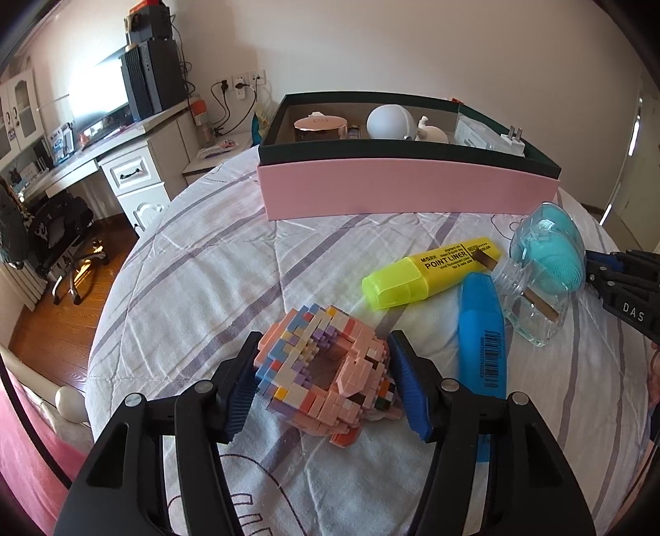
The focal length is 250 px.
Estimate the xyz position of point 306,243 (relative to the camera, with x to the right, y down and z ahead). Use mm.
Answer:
(-12, -18, 166)

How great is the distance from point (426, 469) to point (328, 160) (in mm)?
178

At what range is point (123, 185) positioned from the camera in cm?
77.4

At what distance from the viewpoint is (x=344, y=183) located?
169mm

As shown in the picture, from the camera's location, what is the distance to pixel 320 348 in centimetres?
9.6

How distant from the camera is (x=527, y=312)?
4.62 inches

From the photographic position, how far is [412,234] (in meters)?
0.169

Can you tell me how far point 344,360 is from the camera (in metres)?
0.093

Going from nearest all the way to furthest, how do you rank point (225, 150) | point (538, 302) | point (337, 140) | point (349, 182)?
point (538, 302), point (337, 140), point (349, 182), point (225, 150)

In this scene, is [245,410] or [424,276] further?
[424,276]

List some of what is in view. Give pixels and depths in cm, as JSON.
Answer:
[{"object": "pastel brick model", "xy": [326, 371], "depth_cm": 9.7}, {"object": "striped bed cover", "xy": [186, 289], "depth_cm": 14.0}]

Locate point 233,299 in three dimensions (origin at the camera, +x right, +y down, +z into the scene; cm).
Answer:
(-5.1, 1.6, 13.5)

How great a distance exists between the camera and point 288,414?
0.076 meters

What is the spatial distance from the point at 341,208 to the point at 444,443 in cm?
16.3

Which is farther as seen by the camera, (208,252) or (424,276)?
(208,252)

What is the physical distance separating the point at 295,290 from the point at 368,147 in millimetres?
103

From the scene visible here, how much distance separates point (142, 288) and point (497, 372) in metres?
0.213

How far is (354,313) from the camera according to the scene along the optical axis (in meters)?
0.128
